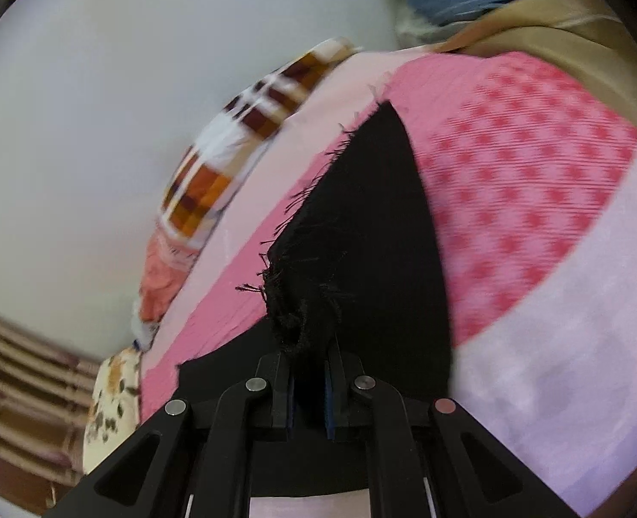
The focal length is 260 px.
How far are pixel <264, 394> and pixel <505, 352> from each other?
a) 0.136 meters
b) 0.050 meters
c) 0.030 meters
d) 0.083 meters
a
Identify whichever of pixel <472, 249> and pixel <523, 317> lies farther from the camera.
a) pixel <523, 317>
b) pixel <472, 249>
b
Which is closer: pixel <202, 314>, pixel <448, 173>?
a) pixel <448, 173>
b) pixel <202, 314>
a
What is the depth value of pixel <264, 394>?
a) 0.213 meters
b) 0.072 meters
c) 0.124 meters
b
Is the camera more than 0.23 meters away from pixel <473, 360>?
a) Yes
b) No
b
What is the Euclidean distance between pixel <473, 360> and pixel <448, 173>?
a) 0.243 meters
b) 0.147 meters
b
